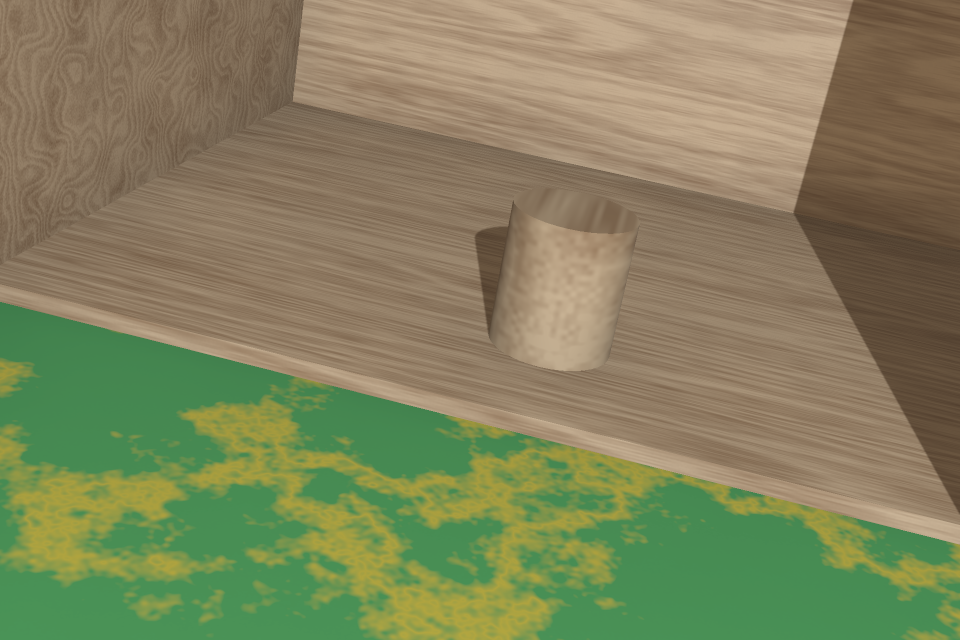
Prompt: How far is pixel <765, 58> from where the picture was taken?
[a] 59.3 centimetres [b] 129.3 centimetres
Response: a

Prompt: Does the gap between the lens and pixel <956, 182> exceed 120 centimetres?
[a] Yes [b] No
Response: b

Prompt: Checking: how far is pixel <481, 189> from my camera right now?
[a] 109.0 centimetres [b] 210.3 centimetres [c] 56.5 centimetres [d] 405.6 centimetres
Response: c

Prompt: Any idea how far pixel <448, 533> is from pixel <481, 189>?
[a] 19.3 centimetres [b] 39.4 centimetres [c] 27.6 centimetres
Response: c

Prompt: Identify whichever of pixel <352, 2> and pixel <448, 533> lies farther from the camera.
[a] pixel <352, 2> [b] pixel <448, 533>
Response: a

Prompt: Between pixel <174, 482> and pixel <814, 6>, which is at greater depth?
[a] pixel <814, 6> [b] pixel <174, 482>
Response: a

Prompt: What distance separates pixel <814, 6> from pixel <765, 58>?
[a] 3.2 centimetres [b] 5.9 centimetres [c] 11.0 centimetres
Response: a

